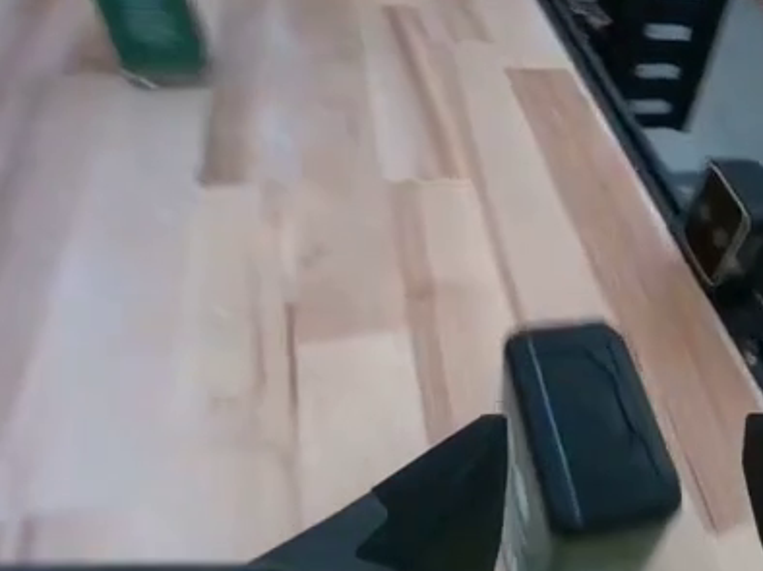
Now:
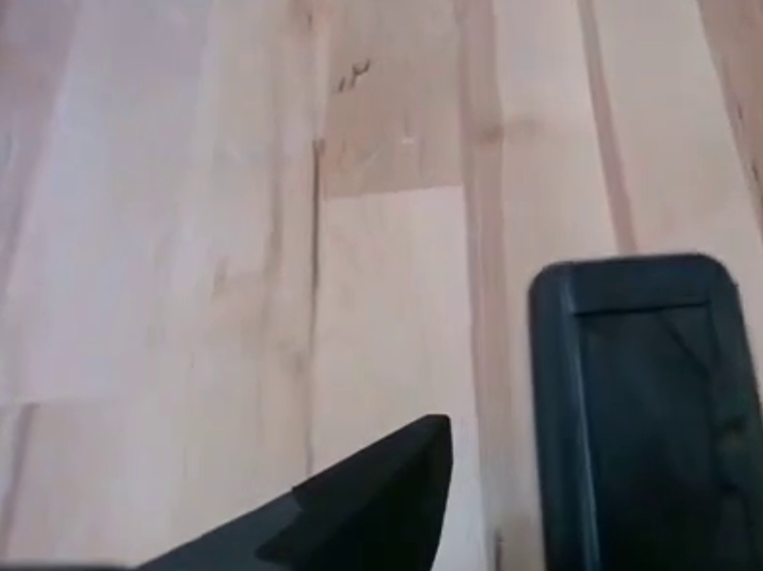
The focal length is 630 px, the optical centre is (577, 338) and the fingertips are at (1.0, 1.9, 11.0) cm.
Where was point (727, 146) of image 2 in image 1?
[596, 297]
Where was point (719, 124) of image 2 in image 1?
[588, 283]
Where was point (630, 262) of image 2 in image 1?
[562, 330]
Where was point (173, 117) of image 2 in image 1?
[165, 285]
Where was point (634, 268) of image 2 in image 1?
[565, 332]
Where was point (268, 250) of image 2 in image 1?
[254, 377]
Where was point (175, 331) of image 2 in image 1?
[176, 444]
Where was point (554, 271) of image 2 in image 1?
[520, 336]
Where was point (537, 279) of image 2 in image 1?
[509, 342]
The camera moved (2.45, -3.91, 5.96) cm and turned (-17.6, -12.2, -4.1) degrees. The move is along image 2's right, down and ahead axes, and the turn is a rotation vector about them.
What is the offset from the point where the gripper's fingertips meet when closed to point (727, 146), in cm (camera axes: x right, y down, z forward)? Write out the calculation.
Match in image 1: (596, 297)
Lens distortion: small
Corrected for the turn = (596, 297) rotated by (17.6, 12.2, 4.1) degrees = (751, 94)
Disparity in y = 94 − 146 = -52 px
Pixels from centre = 94 − 338 = -244 px
Depth = (focal length × move down − pixels from centre × move ahead) / disparity = (630 × (-3.91) − (-244) × 5.96) / (-52) = (-2463.3 − (-1454.24)) / (-52) = -1009.06 / (-52) = 19.4 cm
Right of the camera = (x − centre x) × depth / focal length = (727 − 577) × 19.4 / 630 = 4.6 cm
Down from the camera = (y − centre y) × depth / focal length = (146 − 338) × 19.4 / 630 = -5.9 cm
From the fingertips = (right, down, depth) − fingertips = (4.6, -5.9, 19.4) − (1.0, 1.9, 11.0) = (3.6, -7.8, 8.4) cm
Between the fingers? no
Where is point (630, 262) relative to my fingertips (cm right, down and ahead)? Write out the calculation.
Match in image 1: (562, 330)
Lens distortion: small
Corrected for the turn = (562, 330) rotated by (17.6, 12.2, 4.1) degrees = (709, 131)
Disparity in y = 131 − 262 = -131 px
Pixels from centre = 131 − 338 = -207 px
Depth = (focal length × move down − pixels from centre × move ahead) / disparity = (630 × (-3.91) − (-207) × 5.96) / (-131) = (-2463.3 − (-1233.72)) / (-131) = -1229.58 / (-131) = 9.4 cm
Right of the camera = (x − centre x) × depth / focal length = (630 − 577) × 9.4 / 630 = 0.8 cm
Down from the camera = (y − centre y) × depth / focal length = (262 − 338) × 9.4 / 630 = -1.1 cm
From the fingertips = (right, down, depth) − fingertips = (0.8, -1.1, 9.4) − (1.0, 1.9, 11.0) = (-0.2, -3.0, -1.6) cm
Between the fingers? no
